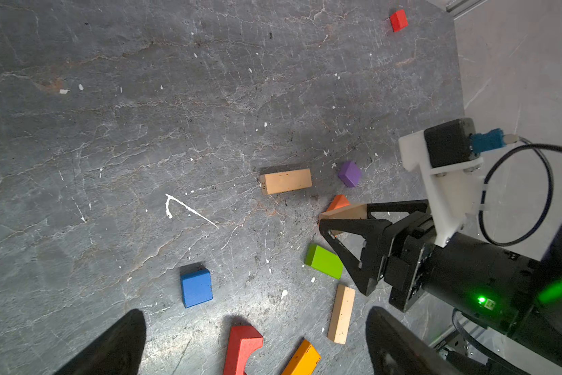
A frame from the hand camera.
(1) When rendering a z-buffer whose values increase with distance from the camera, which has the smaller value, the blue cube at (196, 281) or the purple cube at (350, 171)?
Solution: the blue cube
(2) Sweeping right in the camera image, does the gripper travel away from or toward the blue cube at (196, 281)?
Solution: away from
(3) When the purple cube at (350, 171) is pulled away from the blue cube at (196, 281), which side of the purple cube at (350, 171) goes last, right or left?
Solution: left
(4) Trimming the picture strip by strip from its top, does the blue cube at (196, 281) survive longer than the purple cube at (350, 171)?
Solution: yes
